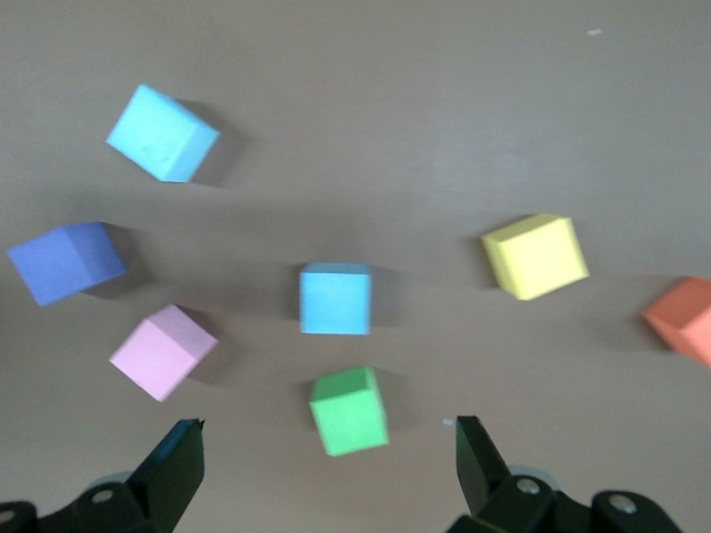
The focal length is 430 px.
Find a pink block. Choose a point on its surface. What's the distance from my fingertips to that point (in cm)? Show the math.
Where the fingertips would meet: at (329, 424), depth ≈ 16.4 cm
Pink block: at (163, 351), depth ≈ 41.3 cm
Forward = object depth - fingertip depth = 41.3 - 16.4 = 24.9 cm
Right of the fingertips ≈ -17.7 cm
Down from the fingertips ≈ 2.1 cm
Straight-line distance = √(forward² + right² + down²) = √(24.9² + (-17.7)² + 2.1²) = 30.6 cm
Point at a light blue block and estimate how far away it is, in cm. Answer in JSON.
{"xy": [334, 300], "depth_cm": 40.2}
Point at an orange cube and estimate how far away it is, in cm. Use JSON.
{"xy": [684, 319], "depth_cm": 41.8}
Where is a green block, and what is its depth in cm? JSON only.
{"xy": [350, 410], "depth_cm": 42.4}
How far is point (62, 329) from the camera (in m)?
0.470
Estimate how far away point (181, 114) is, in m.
0.370
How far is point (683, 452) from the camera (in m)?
0.496
